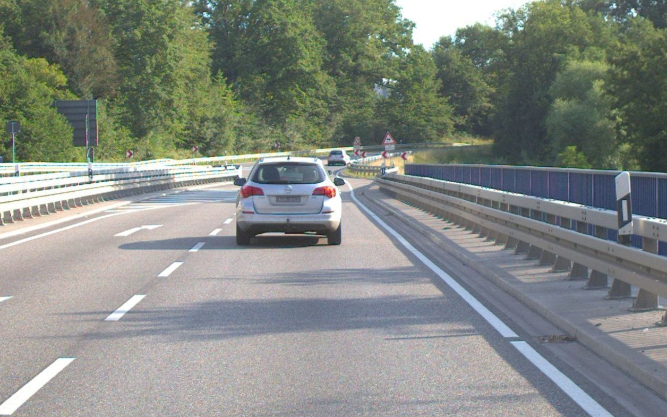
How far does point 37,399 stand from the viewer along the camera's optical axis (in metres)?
11.0

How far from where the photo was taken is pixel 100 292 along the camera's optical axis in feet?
60.9

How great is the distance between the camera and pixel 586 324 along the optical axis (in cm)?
1522

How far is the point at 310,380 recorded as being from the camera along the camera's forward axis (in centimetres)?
1201

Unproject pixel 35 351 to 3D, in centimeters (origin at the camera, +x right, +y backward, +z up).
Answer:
(-221, -1349, -105)

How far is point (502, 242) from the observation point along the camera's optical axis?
2594 cm

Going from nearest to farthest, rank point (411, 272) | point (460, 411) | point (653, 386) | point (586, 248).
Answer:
point (460, 411) < point (653, 386) < point (586, 248) < point (411, 272)

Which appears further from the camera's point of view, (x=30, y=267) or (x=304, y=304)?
(x=30, y=267)

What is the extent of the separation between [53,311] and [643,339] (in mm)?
5675

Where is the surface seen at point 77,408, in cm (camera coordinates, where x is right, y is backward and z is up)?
(-149, -1062, -116)

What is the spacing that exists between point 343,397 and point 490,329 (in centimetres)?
431

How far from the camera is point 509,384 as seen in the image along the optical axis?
11835 mm

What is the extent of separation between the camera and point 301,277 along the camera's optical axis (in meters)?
20.5

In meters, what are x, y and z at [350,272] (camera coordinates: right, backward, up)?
(0.20, -21.51, -0.75)

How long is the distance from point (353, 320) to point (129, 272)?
5661 mm

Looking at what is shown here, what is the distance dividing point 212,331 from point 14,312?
7.65 feet

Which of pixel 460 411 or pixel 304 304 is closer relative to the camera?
pixel 460 411

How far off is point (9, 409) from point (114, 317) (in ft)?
18.0

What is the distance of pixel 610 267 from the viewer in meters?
18.9

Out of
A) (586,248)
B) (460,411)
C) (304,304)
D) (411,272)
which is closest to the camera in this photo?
(460,411)

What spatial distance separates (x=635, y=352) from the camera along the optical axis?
1292 cm

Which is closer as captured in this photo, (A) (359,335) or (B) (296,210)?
(A) (359,335)

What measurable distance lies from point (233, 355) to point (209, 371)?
0.83m
